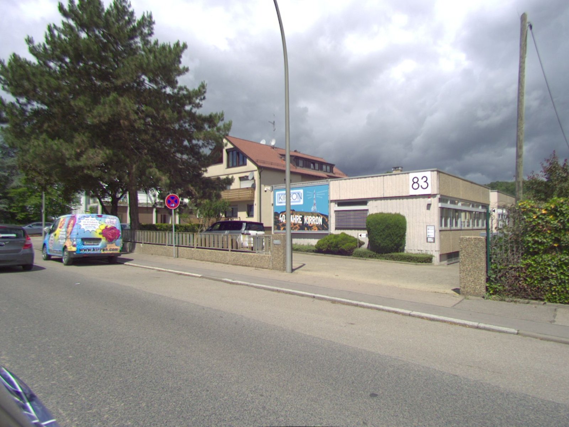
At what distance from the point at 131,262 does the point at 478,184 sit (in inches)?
912

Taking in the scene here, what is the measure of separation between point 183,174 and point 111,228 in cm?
698

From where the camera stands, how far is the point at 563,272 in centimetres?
617

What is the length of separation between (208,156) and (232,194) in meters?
13.8

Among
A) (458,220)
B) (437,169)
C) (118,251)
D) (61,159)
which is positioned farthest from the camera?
(458,220)

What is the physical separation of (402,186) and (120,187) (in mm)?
17885

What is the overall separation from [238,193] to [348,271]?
23.5m

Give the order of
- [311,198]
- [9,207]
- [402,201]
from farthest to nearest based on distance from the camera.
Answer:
[9,207] → [311,198] → [402,201]

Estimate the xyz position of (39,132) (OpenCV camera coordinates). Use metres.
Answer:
(-11.20, -3.62, 16.87)

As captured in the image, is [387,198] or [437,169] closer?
[437,169]

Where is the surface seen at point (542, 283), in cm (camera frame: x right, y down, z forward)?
(481, 127, 637)

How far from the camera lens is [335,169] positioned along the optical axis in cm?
4619

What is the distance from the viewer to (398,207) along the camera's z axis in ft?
66.2

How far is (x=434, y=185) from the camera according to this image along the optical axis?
18.7 metres

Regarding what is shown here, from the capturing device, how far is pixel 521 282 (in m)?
6.66

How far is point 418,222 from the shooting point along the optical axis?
19.3m

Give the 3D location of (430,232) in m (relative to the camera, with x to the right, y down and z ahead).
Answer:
(7.92, 1.01, 18.87)

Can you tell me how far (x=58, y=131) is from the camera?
17833 millimetres

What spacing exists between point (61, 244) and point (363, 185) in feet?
51.3

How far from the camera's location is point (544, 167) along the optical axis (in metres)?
14.2

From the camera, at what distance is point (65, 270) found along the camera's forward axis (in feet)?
37.9

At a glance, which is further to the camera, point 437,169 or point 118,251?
point 437,169

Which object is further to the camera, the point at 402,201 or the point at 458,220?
the point at 458,220
